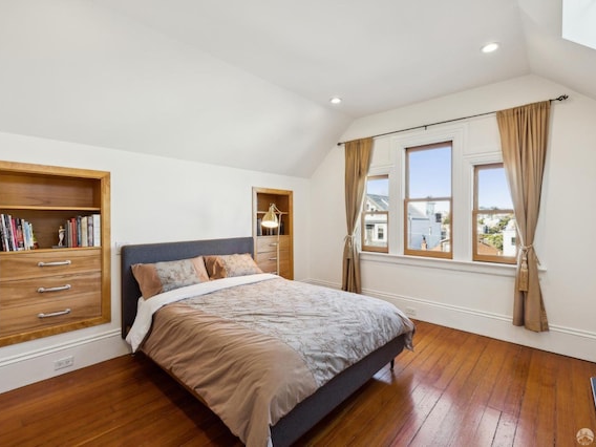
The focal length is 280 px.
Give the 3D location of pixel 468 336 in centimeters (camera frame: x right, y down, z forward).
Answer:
(202, 134, 326)

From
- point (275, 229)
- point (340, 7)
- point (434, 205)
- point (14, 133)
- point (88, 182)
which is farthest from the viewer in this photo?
point (275, 229)

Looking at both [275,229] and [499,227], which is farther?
[275,229]

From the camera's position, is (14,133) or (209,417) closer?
(209,417)

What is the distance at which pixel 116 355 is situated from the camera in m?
3.03

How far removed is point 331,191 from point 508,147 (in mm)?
2559

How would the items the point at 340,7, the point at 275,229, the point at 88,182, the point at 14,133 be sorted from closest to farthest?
the point at 340,7 → the point at 14,133 → the point at 88,182 → the point at 275,229

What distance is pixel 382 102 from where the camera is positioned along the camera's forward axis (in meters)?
3.78

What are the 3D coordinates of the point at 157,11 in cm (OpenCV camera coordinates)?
(-100, -152, 209)

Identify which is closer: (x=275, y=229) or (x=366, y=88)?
(x=366, y=88)

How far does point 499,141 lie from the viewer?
3122 millimetres

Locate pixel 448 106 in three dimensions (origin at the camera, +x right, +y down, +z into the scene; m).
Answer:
(1.93, -1.49, 3.52)

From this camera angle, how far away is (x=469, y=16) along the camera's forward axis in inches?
82.4

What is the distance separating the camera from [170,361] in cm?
223

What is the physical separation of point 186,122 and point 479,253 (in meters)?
3.75

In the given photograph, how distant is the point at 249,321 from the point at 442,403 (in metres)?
1.59

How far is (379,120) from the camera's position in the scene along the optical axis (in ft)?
13.7

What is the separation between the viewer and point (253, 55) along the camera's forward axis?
2665 mm

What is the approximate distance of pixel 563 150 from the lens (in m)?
2.74

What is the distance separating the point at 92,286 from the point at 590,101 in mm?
5166

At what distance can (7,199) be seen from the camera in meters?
2.65

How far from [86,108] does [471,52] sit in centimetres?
355

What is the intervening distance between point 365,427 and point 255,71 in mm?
3277
